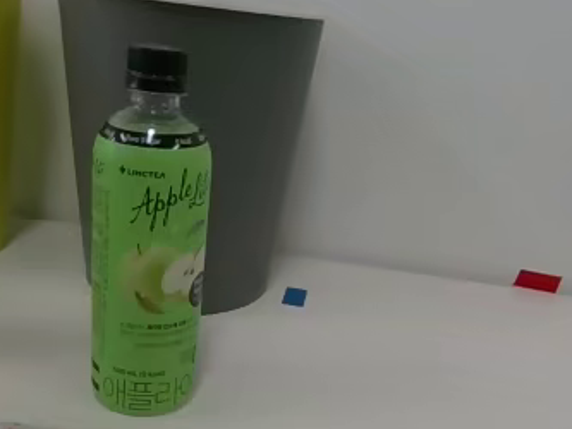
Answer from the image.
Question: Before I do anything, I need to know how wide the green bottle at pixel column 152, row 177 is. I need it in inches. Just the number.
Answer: 2.3

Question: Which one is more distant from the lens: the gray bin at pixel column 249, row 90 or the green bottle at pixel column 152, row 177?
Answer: gray bin

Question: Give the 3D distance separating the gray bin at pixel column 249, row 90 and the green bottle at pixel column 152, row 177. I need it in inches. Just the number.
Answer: 6.1

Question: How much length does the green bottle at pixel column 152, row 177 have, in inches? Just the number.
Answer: 8.1

